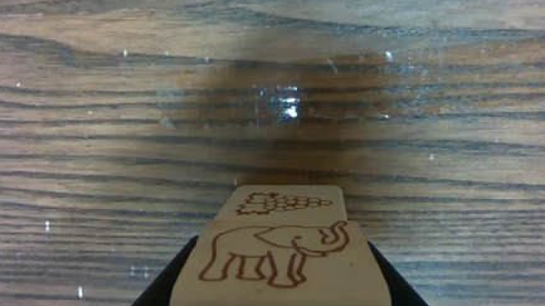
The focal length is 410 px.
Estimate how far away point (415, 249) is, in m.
0.115
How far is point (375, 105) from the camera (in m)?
0.113
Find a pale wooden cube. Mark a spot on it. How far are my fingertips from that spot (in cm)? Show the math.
Where the fingertips would meet: at (292, 261), depth ≈ 9.5 cm
Pale wooden cube: at (278, 281), depth ≈ 6.2 cm
Ahead = object depth − fingertip depth = 6.2 − 9.5 = -3.3 cm
Right of the fingertips ≈ -0.2 cm
Down from the fingertips ≈ -0.9 cm
Total distance = √(ahead² + right² + down²) = √((-3.3)² + (-0.2)² + (-0.9)²) = 3.4 cm
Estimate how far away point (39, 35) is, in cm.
11.9
